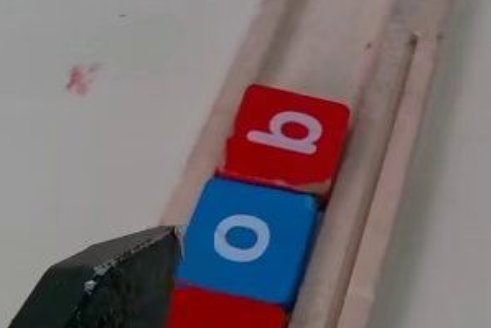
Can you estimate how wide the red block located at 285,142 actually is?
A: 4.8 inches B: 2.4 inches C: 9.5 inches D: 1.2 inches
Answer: D
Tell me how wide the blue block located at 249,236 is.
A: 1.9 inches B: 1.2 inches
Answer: B
